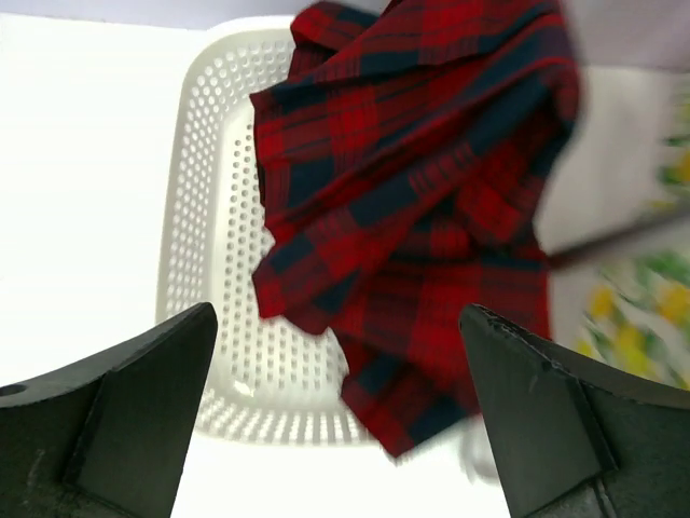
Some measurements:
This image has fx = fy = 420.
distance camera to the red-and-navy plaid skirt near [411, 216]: 25.0 centimeters
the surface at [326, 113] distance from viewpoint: 31.9 centimeters
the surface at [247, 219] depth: 40.1 centimeters
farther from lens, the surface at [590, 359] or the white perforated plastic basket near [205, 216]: the white perforated plastic basket near [205, 216]
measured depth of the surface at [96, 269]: 39.4 centimeters
